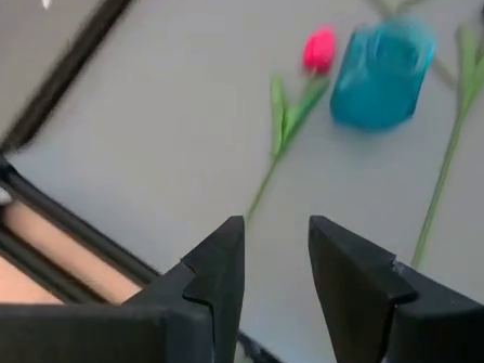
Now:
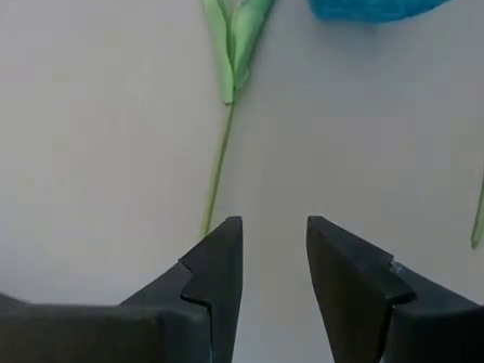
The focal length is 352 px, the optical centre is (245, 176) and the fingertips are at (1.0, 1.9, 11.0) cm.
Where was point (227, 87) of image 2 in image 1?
[276, 146]
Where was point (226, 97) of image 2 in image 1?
[273, 151]
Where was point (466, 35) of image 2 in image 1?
[420, 145]
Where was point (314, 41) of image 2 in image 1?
[331, 139]
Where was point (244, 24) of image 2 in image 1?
[293, 115]
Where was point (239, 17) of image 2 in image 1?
[292, 110]
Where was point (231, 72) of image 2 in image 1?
[281, 138]
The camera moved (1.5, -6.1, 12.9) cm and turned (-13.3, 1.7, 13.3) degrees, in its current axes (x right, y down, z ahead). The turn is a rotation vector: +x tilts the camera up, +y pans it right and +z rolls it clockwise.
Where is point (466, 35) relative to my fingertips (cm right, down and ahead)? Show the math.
Match in image 1: (420, 145)
Lens distortion: small
Without the rotation = (420, 145) rotated by (13.3, -1.7, -13.3) degrees = (396, 20)
Parallax in x = 396 - 466 = -70 px
Pixels from centre = 396 - 245 = 151 px
Depth = (focal length * move right - pixels from centre * move ahead) / parallax = (352 * 1.5 - 151 * 12.9) / (-70) = (528 - 1947.9) / (-70) = -1419.9 / (-70) = 20.3 cm
Right of the camera ~ 12.9 cm
Down from the camera ~ -8.3 cm
From the fingertips = (right, down, depth) - fingertips = (12.9, -8.3, 20.3) - (1.0, 1.9, 11.0) = (11.9, -10.2, 9.3) cm
Between the fingers? no
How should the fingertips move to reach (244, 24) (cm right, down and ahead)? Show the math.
Match in image 1: (293, 115)
Lens distortion: small, but the parallax is too slight for a reliable depth
Depth ~ 20.2 cm
Right of the camera = (x - centre x) * depth / focal length = (244 - 245) * 20.2 / 352 = -0.1 cm
Down from the camera = (y - centre y) * depth / focal length = (24 - 176) * 20.2 / 352 = -8.7 cm
From the fingertips = (right, down, depth) - fingertips = (-0.1, -8.7, 20.2) - (1.0, 1.9, 11.0) = (-1.1, -10.6, 9.2) cm
Between the fingers? no
